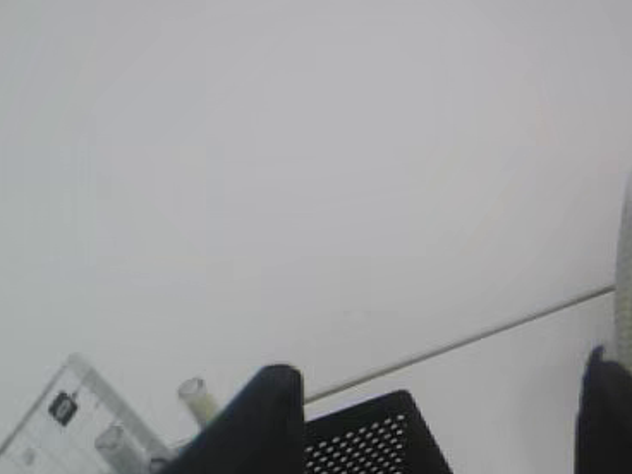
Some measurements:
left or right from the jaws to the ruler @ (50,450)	left
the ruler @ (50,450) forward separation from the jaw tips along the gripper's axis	2.4 cm
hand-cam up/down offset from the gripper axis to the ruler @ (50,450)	2.4 cm down
